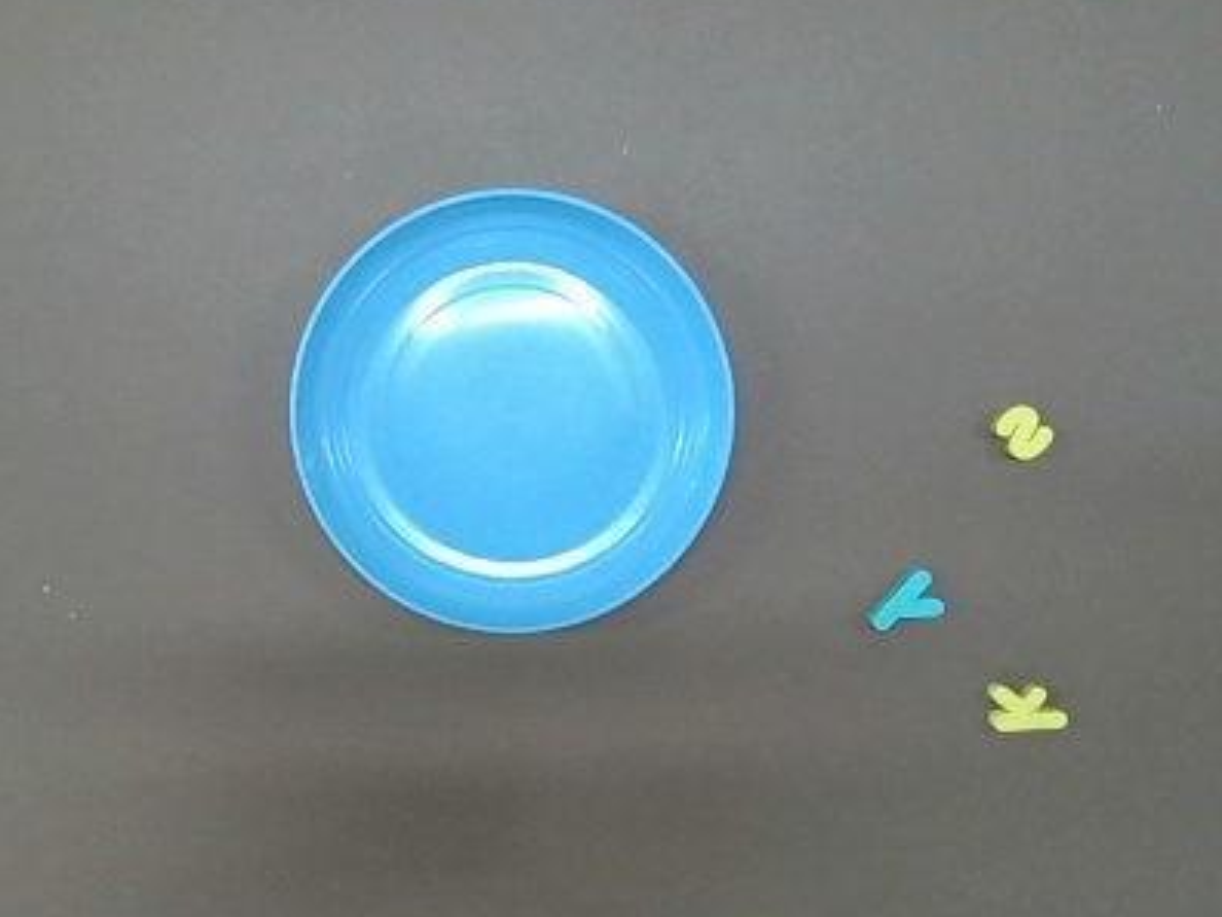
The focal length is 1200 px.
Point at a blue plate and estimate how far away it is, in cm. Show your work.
Pixel: (510, 415)
Edges: (512, 189), (512, 631)
Size in the image = 631 − 189 = 442 px
True size ≈ 19.7 cm
Distance = focal length × true size / size in the image = 1200 × 19.7 / 442 = 53.5 cm
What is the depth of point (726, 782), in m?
0.57
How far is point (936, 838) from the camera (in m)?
0.57
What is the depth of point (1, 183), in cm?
56.0
